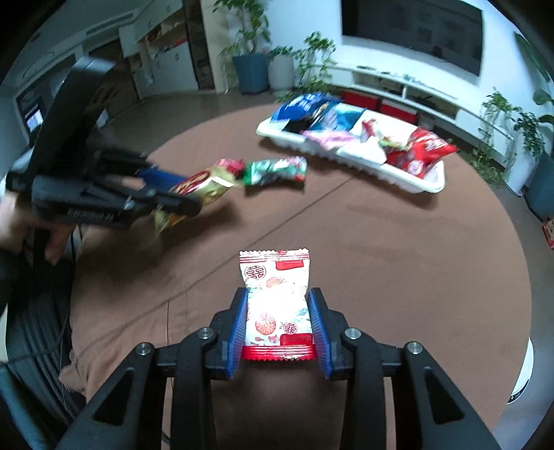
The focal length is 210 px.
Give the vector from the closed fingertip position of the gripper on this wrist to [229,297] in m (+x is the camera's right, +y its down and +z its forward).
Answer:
(-0.038, 0.008, 0.027)

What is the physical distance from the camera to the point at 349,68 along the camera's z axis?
1.26 metres

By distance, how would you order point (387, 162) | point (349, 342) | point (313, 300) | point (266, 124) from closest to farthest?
point (349, 342) < point (313, 300) < point (387, 162) < point (266, 124)

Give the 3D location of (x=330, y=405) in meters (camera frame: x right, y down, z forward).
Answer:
(0.034, 0.108, 0.104)

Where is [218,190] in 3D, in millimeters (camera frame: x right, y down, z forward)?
(-49, -41, 166)

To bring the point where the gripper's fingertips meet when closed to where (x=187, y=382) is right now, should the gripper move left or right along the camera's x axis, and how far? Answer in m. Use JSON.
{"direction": "left", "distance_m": 0.027}

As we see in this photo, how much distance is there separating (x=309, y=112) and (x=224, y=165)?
0.465 feet

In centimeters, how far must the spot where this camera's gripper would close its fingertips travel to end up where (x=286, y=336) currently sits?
3.3

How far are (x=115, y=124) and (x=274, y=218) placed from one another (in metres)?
4.22

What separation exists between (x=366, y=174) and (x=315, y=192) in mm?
78

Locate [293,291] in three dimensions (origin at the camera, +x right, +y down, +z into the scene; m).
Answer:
(0.009, 0.029, 0.117)

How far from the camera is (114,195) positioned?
0.11m

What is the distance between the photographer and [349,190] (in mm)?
221

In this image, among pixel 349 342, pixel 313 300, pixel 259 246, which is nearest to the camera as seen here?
pixel 349 342

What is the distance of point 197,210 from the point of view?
0.535 feet

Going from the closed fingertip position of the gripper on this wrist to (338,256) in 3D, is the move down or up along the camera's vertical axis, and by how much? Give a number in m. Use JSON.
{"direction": "up", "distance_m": 0.023}

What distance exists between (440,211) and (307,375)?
9.02 inches

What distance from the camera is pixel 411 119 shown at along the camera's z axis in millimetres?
1338

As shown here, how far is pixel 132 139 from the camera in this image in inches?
68.21

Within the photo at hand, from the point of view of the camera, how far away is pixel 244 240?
18.9cm

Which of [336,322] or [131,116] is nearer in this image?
[336,322]

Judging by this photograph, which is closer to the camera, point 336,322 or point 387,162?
point 336,322

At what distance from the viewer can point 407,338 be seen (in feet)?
0.41

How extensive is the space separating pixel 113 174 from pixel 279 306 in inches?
7.14

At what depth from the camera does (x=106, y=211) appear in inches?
3.69

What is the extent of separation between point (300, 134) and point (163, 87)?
3.90 m
